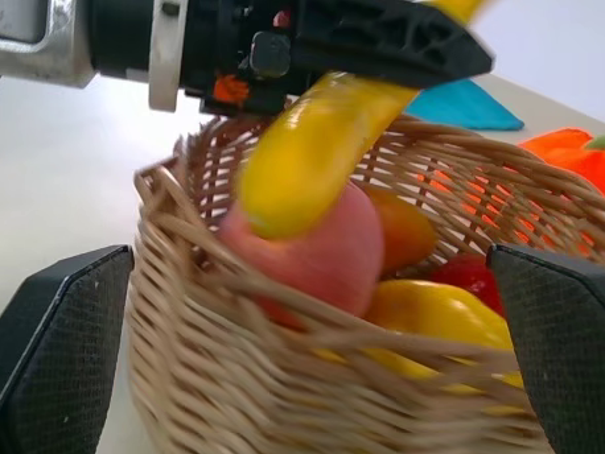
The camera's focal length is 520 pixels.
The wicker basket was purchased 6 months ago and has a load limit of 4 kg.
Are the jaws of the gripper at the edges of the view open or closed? The jaws are open, with a wide gap between them.
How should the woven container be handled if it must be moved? It should be kept upright and moved steadily so that its contents do not spill out.
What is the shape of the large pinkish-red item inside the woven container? Roughly round.
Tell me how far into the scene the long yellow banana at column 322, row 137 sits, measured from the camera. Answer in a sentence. From the viewpoint of this photo, the long yellow banana at column 322, row 137 is 15.9 cm away.
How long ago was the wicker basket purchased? The wicker basket was purchased 6 months ago.
